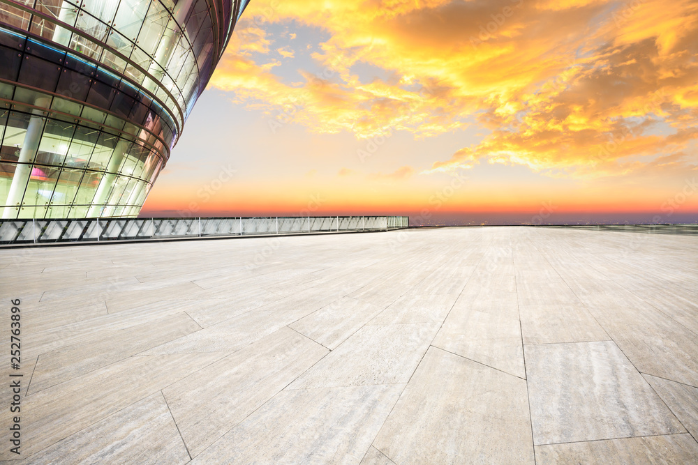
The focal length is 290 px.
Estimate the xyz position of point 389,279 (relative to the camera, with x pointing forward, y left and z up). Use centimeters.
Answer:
(476, -67, -78)

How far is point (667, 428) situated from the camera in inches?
52.1

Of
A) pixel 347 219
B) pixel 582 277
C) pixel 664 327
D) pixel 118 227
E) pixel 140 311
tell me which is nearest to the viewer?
pixel 664 327

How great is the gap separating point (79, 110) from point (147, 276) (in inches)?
804

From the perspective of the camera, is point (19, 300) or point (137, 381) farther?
point (19, 300)

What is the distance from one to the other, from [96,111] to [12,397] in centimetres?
2412

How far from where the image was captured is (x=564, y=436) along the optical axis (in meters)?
1.29

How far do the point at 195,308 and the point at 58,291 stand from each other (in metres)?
2.57

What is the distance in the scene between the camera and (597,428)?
1344mm

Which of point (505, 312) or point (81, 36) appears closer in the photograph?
point (505, 312)

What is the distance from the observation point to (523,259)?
23.0ft

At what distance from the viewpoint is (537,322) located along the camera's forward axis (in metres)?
2.71

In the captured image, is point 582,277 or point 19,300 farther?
point 582,277

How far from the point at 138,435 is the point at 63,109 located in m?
24.8

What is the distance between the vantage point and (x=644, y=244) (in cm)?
1109

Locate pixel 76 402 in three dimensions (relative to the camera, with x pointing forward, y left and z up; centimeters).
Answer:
(158, 150, -94)

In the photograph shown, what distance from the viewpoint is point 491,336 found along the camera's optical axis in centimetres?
239

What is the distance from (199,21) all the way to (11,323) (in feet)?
77.5

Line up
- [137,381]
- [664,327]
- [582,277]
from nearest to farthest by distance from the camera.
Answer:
[137,381]
[664,327]
[582,277]

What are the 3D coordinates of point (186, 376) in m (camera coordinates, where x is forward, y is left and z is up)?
(1.84, 1.04, -0.93)

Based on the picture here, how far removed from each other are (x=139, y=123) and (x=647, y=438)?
2754 centimetres

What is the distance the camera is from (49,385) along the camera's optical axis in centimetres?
175

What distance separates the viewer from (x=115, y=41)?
57.0 feet
